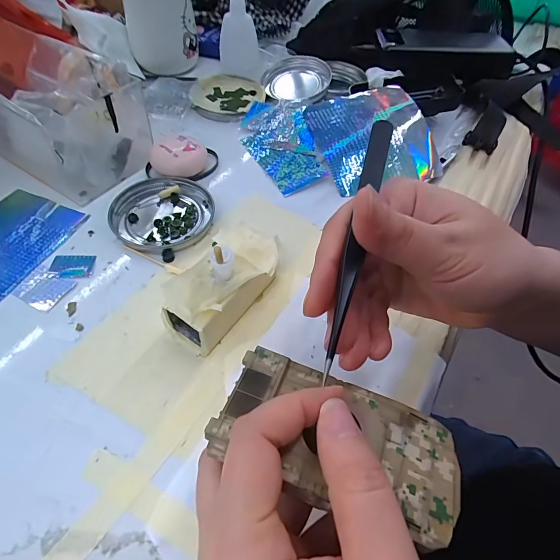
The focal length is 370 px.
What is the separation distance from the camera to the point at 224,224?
29.8 cm

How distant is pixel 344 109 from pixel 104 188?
0.779ft

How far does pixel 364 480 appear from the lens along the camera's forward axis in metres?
0.118

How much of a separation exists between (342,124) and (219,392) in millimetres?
272

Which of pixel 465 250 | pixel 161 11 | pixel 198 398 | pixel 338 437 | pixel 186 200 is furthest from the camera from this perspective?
pixel 161 11

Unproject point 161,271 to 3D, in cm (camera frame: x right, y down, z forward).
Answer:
(-8.5, -0.6, 26.3)

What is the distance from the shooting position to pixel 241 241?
9.52 inches

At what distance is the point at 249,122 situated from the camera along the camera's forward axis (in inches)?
14.72

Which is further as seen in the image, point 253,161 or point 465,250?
point 253,161

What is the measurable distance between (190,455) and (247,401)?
0.067 meters

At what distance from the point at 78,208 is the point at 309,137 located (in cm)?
21.4

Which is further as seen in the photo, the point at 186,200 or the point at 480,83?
the point at 480,83

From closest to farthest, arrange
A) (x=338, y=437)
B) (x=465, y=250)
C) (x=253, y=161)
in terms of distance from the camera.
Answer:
1. (x=338, y=437)
2. (x=465, y=250)
3. (x=253, y=161)

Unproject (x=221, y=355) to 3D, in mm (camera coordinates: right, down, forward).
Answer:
(-36, 47, 229)

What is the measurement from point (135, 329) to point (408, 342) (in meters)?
0.178

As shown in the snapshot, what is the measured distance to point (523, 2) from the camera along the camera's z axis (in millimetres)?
541

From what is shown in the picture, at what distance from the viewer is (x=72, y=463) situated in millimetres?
189

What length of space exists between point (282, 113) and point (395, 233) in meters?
0.280

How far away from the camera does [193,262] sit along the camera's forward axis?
10.66 inches

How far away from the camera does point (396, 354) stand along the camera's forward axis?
0.779ft

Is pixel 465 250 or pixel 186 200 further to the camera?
pixel 186 200

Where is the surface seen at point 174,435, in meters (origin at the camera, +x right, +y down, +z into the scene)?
(-0.057, 0.084, 0.199)

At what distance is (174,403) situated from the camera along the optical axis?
21.0 centimetres
